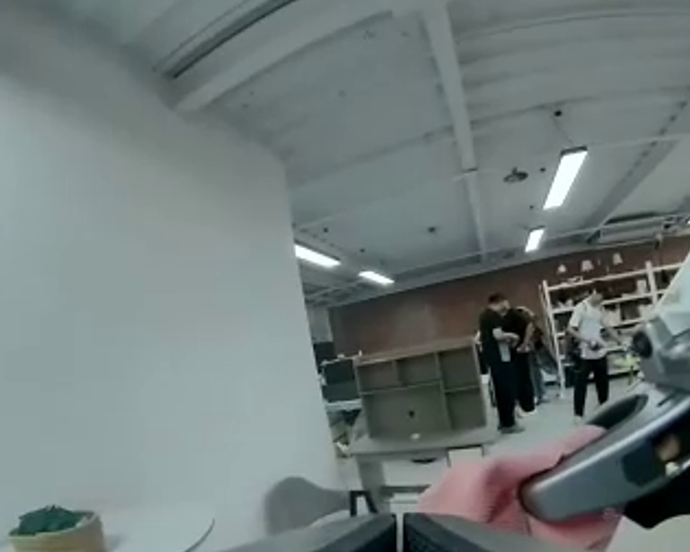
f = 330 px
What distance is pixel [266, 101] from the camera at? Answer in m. 2.06 metres
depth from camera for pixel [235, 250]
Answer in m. 1.84 metres
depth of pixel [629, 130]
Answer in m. 2.32 metres
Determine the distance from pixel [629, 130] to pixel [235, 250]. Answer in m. 3.41 metres
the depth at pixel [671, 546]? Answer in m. 0.85 metres
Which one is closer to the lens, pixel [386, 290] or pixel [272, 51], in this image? pixel [272, 51]
